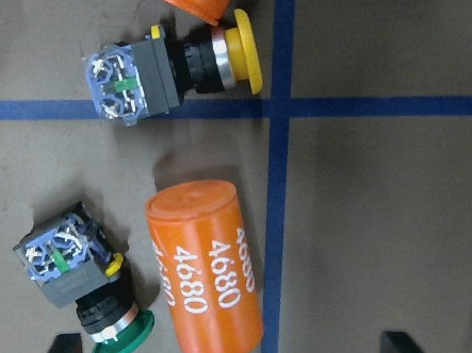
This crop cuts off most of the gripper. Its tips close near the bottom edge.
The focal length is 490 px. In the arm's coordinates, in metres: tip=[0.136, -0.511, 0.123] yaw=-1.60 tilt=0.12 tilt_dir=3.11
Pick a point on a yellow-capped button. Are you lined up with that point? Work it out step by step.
Yellow-capped button: at (173, 80)
Going straight down, the gripper lands at: (223, 247)
Gap right in the image ≈ -0.021 m
Gap up in the image ≈ 0.077 m
Image right, in the arm's axes = (cos(yaw), sin(yaw)) = (cos(-1.60), sin(-1.60)) = (-0.029, -1.000)
Image up, in the arm's axes = (-sin(yaw), cos(yaw)) = (1.000, -0.029)
Move = gap right × image right + gap up × image up = -0.021 × (-0.029, -1.000) + 0.077 × (1.000, -0.029) = (0.078, 0.019) m
New position = tip + move = (0.136, -0.511) + (0.078, 0.019) = (0.214, -0.492) m
Length of the move = √(0.078² + 0.019²) = 0.080 m
Lined up (within 0.02 m)? 0.080 ≥ 0.02, so no
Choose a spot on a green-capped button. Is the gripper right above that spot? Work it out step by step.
Green-capped button: at (88, 285)
Going straight down, the gripper lands at: (223, 247)
Gap right in the image ≈ -0.068 m
Gap up in the image ≈ -0.025 m
Image right, in the arm's axes = (cos(yaw), sin(yaw)) = (cos(-1.60), sin(-1.60)) = (-0.029, -1.000)
Image up, in the arm's axes = (-sin(yaw), cos(yaw)) = (1.000, -0.029)
Move = gap right × image right + gap up × image up = -0.068 × (-0.029, -1.000) + (-0.025) × (1.000, -0.029) = (-0.023, 0.069) m
New position = tip + move = (0.136, -0.511) + (-0.023, 0.069) = (0.113, -0.442) m
Length of the move = √((-0.023)² + 0.069²) = 0.073 m
Lined up (within 0.02 m)? 0.073 ≥ 0.02, so no
